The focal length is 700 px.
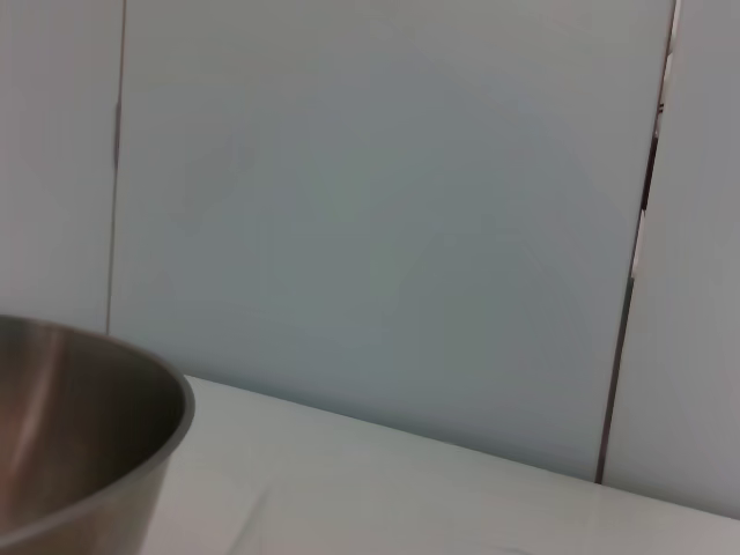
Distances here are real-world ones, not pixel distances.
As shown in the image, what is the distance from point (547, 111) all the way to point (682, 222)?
10.4 cm

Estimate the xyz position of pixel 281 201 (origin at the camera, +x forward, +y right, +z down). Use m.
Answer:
(0.516, -0.071, -0.057)

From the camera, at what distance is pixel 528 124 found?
1.436 ft

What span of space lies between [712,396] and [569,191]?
0.148 meters

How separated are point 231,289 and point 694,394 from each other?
0.332 meters

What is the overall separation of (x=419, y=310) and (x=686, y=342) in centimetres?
16.8

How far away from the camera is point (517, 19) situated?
432mm

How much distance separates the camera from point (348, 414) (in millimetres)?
518

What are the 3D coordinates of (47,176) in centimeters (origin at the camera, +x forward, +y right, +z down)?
(60.7, -28.3, -8.8)

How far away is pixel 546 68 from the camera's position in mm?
429

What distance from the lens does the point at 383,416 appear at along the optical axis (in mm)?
507

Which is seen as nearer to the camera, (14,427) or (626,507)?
(14,427)

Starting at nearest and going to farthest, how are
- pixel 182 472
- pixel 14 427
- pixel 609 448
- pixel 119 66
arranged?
pixel 14 427 → pixel 182 472 → pixel 609 448 → pixel 119 66

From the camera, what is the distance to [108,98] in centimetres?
57.1

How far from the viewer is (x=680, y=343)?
42.3cm

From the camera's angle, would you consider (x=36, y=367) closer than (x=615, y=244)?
Yes

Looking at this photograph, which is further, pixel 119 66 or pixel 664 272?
pixel 119 66

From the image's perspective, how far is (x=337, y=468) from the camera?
1.341ft

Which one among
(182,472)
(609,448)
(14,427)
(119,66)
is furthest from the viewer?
(119,66)

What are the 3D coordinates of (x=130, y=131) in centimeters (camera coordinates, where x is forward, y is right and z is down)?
(56.6, -19.9, -11.9)

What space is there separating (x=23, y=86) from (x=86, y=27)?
0.085m

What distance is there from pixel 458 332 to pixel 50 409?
10.67 inches

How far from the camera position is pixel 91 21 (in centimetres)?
56.8
